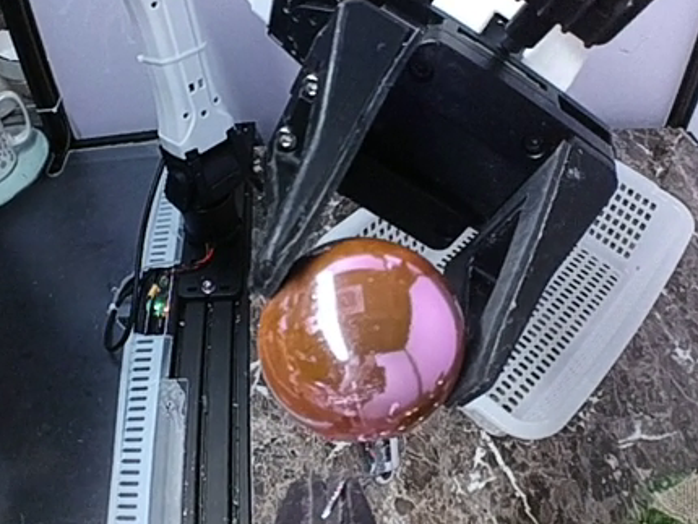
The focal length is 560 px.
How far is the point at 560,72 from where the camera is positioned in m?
0.162

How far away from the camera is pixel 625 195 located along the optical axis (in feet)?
1.879

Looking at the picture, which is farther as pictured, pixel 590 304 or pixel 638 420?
pixel 590 304

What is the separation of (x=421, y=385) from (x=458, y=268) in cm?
6.8

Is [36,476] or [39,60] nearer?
[36,476]

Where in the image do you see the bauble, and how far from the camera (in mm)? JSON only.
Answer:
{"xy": [362, 338], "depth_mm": 111}

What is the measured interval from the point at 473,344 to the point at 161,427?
42.8cm

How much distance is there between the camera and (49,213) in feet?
2.154

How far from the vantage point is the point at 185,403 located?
498 millimetres

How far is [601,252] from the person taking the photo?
2.018ft

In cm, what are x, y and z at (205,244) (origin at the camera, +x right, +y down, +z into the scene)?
(-16.1, -1.9, 60.9)

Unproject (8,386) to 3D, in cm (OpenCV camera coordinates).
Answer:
(-34.9, 13.6, 49.3)

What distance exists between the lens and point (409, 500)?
446 millimetres

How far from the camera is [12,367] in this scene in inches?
19.99

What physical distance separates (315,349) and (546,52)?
11.6 cm

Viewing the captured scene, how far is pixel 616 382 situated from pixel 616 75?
521 mm

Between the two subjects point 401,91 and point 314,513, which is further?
point 401,91

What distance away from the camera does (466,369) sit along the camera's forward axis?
0.124 meters
